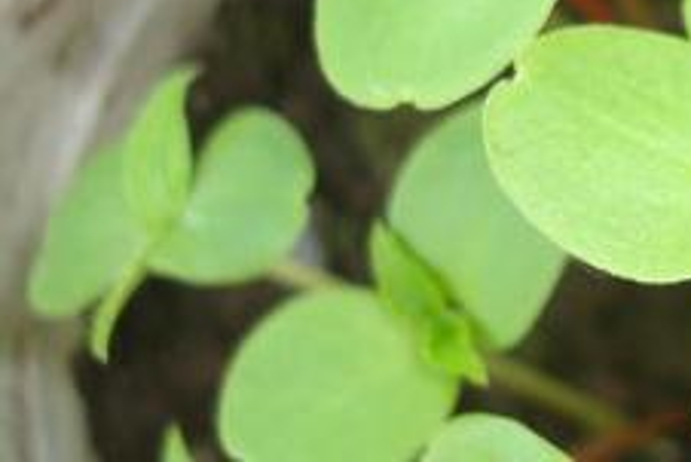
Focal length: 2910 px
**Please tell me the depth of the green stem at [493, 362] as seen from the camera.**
Approximately 20.8 cm

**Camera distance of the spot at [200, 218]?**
Approximately 19.5 cm

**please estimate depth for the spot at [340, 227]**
Approximately 23.3 cm

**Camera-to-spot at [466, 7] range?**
Approximately 17.6 cm

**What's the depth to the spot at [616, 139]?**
Approximately 16.5 cm

